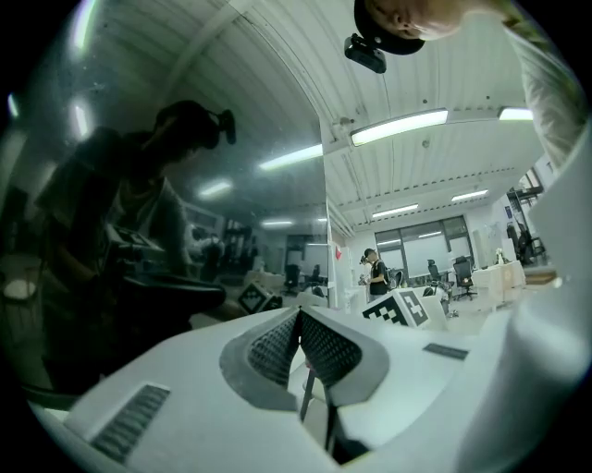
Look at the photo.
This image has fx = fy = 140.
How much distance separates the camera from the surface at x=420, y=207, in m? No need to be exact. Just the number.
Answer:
3.36
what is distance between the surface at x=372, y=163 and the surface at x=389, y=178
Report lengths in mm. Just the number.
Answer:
667
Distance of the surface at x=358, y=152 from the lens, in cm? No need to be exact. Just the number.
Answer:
188
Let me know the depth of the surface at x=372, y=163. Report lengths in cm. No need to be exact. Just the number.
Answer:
206
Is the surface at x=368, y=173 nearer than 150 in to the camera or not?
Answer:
yes
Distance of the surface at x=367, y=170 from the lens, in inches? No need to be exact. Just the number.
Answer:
88
